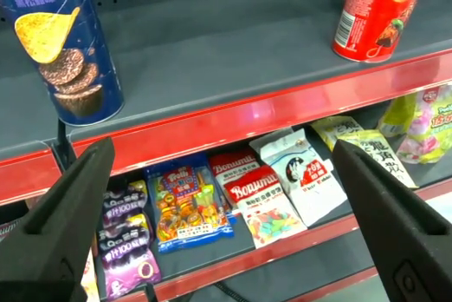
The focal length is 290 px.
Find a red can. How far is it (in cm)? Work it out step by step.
Position in the image: (374, 18)
Edges: (341, 16), (400, 35)
Size in pixels = sqrt((400 - 341)^2 + (35 - 16)^2) = 62 px
Actual size: about 6.3 cm
Distance from the camera = focal length * actual size / size in pixels = 290 * 6.3 / 62 = 29.5 cm
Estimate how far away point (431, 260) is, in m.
0.073
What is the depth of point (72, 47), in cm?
21.7
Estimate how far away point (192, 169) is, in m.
0.697
